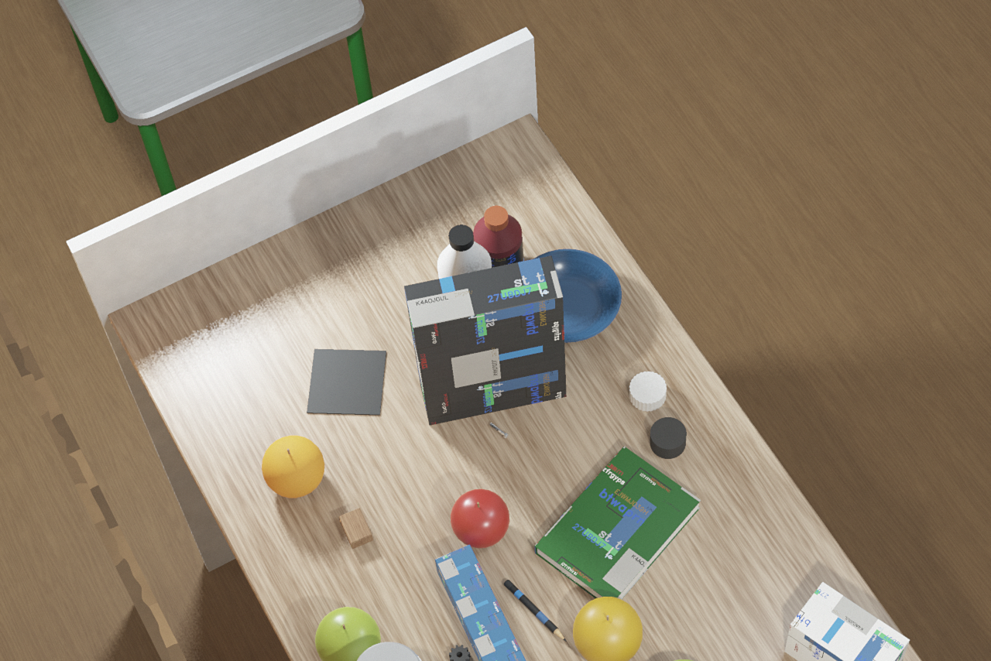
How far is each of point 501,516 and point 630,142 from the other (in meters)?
1.48

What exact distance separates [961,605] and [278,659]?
1.10 meters

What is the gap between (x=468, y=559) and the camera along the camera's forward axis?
7.638ft

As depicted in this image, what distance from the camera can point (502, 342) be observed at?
7.643 feet

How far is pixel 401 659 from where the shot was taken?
7.234 ft

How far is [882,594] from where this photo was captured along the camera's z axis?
125.73 inches

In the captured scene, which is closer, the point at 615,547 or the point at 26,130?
the point at 615,547

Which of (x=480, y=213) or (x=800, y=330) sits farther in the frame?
(x=800, y=330)

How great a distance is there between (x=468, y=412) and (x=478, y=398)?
0.03 metres

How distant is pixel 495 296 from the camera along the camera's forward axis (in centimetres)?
227.6

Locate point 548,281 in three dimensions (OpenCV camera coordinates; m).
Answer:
(0.061, -0.057, 2.282)

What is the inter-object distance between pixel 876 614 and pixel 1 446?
1707 mm

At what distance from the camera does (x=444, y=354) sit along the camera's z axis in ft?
7.63

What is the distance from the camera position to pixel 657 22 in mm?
3819

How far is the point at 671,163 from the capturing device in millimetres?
3647

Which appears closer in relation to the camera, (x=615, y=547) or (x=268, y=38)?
(x=615, y=547)

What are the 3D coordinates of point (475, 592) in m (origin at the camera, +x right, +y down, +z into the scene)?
(-0.023, 0.306, 2.306)
